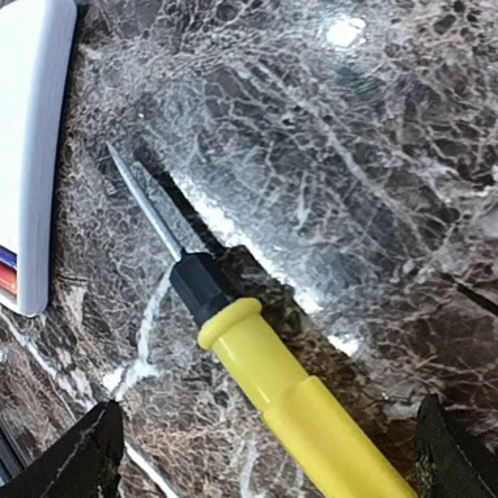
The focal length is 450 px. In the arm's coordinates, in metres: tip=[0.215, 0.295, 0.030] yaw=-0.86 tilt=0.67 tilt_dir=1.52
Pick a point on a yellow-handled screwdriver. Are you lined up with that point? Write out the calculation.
Yellow-handled screwdriver: at (306, 405)
Where the gripper would land if lowered vertically: (274, 426)
Offset right in the picture: about 0.007 m
Offset up in the picture: about 0.006 m
Picture right, in the arm's axes = (cos(yaw), sin(yaw)) = (cos(-0.86), sin(-0.86)) = (0.652, -0.758)
Picture up, in the arm's axes = (-sin(yaw), cos(yaw)) = (0.758, 0.652)
Move = offset right * picture right + offset up * picture up = 0.007 * (0.652, -0.758) + 0.006 * (0.758, 0.652) = (0.009, -0.001) m
Target = tip + move = (0.215, 0.295) + (0.009, -0.001) = (0.224, 0.294) m
Distance to move = sqrt(0.009^2 + (-0.001)^2) = 0.009 m
Lined up (within 0.02 m)? 0.009 < 0.02, so yes
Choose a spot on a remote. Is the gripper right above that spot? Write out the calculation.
Remote: at (21, 137)
Where the gripper would land if lowered vertically: (274, 426)
Offset right in the picture: about -0.109 m
Offset up in the picture: about 0.076 m
Picture right, in the arm's axes = (cos(yaw), sin(yaw)) = (cos(-0.86), sin(-0.86)) = (0.652, -0.758)
Picture up, in the arm's axes = (-sin(yaw), cos(yaw)) = (0.758, 0.652)
Move = offset right * picture right + offset up * picture up = -0.109 * (0.652, -0.758) + 0.076 * (0.758, 0.652) = (-0.013, 0.132) m
Target = tip + move = (0.215, 0.295) + (-0.013, 0.132) = (0.202, 0.427) m
Distance to move = sqrt((-0.013)^2 + 0.132^2) = 0.133 m
Lined up (within 0.02 m)? 0.133 >= 0.02, so no
